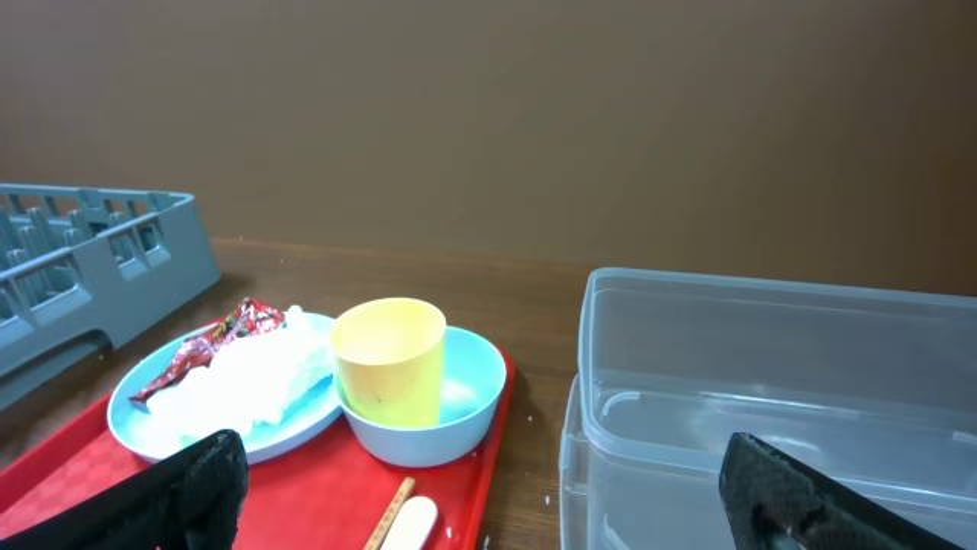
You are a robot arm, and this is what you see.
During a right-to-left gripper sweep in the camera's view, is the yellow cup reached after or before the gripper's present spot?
After
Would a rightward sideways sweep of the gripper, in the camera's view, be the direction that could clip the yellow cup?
No
